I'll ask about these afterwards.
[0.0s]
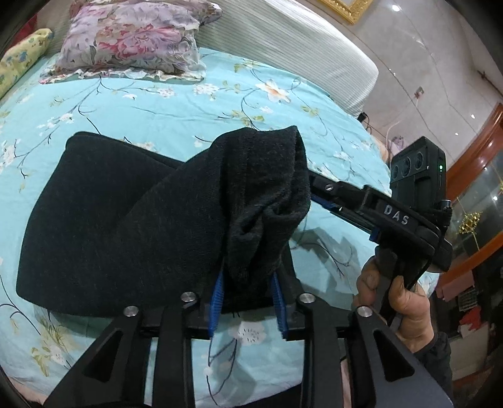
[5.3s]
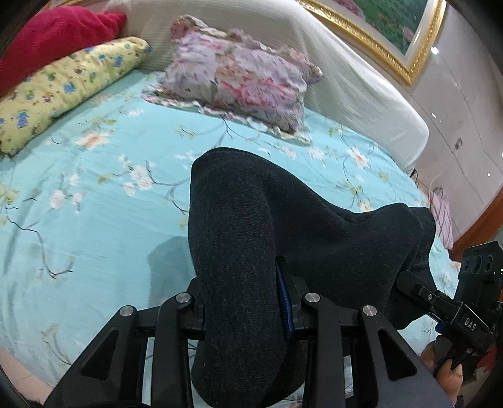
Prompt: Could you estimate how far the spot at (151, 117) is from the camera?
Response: ~13.1 inches

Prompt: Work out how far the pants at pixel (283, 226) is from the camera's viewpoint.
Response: ~5.6 inches

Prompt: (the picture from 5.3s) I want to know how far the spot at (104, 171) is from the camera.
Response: ~8.7 inches

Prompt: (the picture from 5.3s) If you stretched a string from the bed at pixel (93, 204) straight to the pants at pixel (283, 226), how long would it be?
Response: ~8.9 inches

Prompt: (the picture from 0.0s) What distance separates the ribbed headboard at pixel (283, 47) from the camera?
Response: ~17.4 inches

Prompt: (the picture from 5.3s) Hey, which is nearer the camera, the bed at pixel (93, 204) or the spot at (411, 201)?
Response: the bed at pixel (93, 204)

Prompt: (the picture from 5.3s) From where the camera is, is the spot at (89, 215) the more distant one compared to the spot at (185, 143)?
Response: nope

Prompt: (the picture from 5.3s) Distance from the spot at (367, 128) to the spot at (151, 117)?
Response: ~28.5 inches

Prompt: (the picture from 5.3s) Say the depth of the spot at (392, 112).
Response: ~21.7 inches

